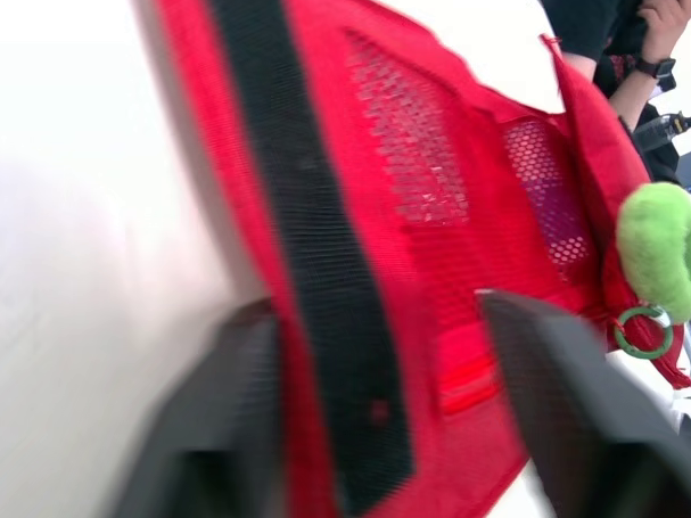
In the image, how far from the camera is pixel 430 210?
14.2cm

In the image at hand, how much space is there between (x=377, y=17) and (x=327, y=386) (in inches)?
5.02

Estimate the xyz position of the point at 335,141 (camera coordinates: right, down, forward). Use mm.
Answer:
(-3, -29, 111)

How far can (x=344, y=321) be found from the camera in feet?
0.31

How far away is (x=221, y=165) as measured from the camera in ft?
0.31

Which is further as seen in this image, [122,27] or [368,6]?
[368,6]

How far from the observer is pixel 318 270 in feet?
0.31

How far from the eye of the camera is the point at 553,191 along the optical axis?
0.672 ft

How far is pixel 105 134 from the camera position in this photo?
0.298 feet

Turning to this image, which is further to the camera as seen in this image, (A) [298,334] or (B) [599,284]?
(B) [599,284]

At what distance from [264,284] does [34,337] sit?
41 millimetres

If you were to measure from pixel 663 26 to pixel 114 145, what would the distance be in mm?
1023

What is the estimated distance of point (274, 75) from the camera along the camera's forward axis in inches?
4.07

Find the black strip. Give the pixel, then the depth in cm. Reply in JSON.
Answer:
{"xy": [310, 273], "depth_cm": 9.3}

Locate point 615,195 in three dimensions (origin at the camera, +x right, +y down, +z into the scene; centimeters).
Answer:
(12.6, -3.0, 20.7)

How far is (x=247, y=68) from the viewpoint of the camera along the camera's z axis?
99 mm

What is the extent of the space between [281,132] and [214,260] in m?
0.03

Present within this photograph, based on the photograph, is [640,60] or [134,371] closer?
[134,371]
